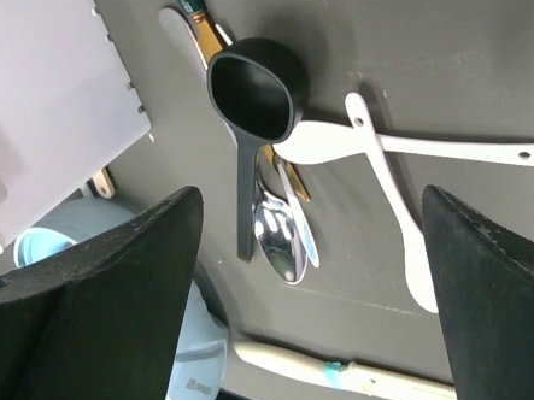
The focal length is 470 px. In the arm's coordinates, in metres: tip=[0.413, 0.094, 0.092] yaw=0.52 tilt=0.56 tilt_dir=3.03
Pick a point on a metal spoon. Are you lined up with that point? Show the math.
Metal spoon: pixel (276, 231)
Going straight down, the gripper lands at: (391, 97)
Gap right in the picture ~ -0.057 m
Gap up in the picture ~ -0.098 m
Picture right, in the arm's axes = (cos(yaw), sin(yaw)) = (cos(0.52), sin(0.52)) = (0.868, 0.497)
Picture up, in the arm's axes = (-sin(yaw), cos(yaw)) = (-0.497, 0.868)
Move = gap right * picture right + gap up * picture up = -0.057 * (0.868, 0.497) + (-0.098) * (-0.497, 0.868) = (-0.001, -0.113) m
New position = tip + move = (0.413, 0.094) + (-0.001, -0.113) = (0.412, -0.019) m
Length of the move = sqrt((-0.001)**2 + (-0.113)**2) = 0.113 m
Lined up (within 0.02 m)? 0.113 >= 0.02, so no
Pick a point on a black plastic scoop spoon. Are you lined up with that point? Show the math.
Black plastic scoop spoon: pixel (246, 105)
Going straight down, the gripper lands at: (391, 97)
Gap right in the picture ~ -0.065 m
Gap up in the picture ~ -0.012 m
Picture right, in the arm's axes = (cos(yaw), sin(yaw)) = (cos(0.52), sin(0.52)) = (0.868, 0.497)
Picture up, in the arm's axes = (-sin(yaw), cos(yaw)) = (-0.497, 0.868)
Move = gap right * picture right + gap up * picture up = -0.065 * (0.868, 0.497) + (-0.012) * (-0.497, 0.868) = (-0.050, -0.043) m
New position = tip + move = (0.413, 0.094) + (-0.050, -0.043) = (0.363, 0.051) m
Length of the move = sqrt((-0.050)**2 + (-0.043)**2) = 0.066 m
Lined up (within 0.02 m)? 0.066 >= 0.02, so no
